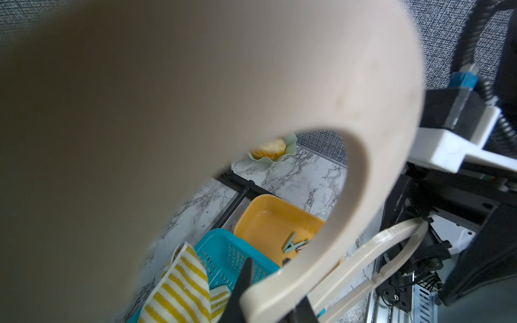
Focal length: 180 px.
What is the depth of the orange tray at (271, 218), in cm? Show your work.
True size ≈ 16.0 cm
Opposite edges: (248, 206), (299, 242)
Size in the image = sqrt((299 - 248)^2 + (242 - 206)^2) = 62 px
Depth = focal length * true size / size in the image = 180 * 16.0 / 62 = 46.5 cm
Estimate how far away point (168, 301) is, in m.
0.28
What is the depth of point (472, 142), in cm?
10.9
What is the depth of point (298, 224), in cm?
48.9
